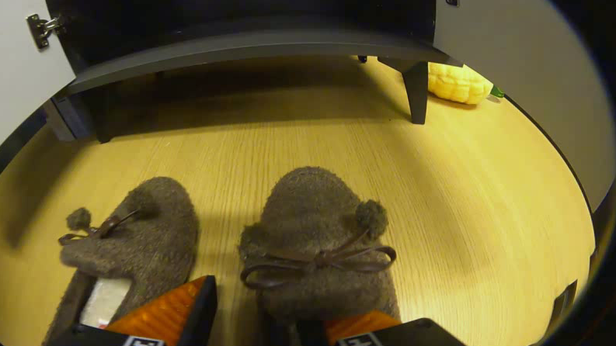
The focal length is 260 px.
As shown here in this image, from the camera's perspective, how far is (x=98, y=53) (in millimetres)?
254

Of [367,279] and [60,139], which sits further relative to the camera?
[60,139]

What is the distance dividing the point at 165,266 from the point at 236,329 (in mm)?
75

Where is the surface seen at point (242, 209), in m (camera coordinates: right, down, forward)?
(-0.060, 0.039, 0.225)

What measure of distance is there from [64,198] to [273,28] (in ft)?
1.30

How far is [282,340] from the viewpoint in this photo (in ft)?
0.28

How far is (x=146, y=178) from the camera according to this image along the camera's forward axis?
0.804ft

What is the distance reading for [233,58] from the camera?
228 millimetres

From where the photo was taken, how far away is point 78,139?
11.87 inches

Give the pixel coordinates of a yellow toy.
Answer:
[460, 83]

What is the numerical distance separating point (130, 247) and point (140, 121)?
305mm

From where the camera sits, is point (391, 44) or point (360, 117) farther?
point (360, 117)

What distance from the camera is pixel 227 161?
27.0cm

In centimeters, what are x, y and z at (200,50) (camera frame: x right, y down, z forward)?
(-10.8, -15.2, 22.0)

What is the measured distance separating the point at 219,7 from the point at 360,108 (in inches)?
15.02

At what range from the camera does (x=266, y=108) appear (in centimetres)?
35.2

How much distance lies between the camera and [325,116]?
34.0 centimetres

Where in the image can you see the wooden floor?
(471, 195)

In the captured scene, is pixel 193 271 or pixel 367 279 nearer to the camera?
pixel 367 279
